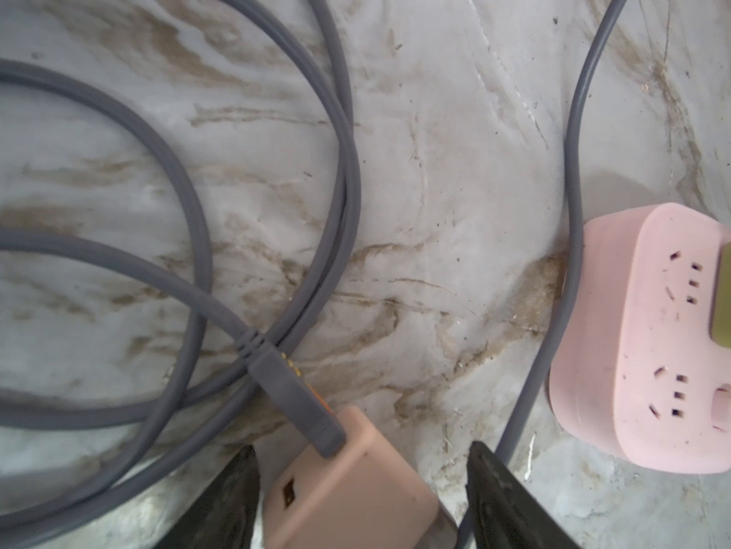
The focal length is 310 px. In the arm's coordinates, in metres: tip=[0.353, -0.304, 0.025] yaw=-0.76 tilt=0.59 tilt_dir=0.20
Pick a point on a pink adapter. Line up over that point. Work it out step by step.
Pink adapter: pixel (654, 393)
Spot straight below the gripper: (361, 460)
Gap right in the image ≈ 0.107 m
Gap up in the image ≈ 0.014 m
Image right, in the arm's axes = (cos(yaw), sin(yaw)) = (cos(-0.76), sin(-0.76)) = (0.725, -0.689)
Image up, in the arm's axes = (-sin(yaw), cos(yaw)) = (0.689, 0.725)
Move = gap right * image right + gap up * image up = 0.107 * (0.725, -0.689) + 0.014 * (0.689, 0.725) = (0.087, -0.064) m
Target = tip + move = (0.353, -0.304) + (0.087, -0.064) = (0.440, -0.368) m
Distance to move = sqrt(0.087^2 + (-0.064)^2) = 0.108 m
Lined up before moving (within 0.02 m)? 0.108 >= 0.02, so no
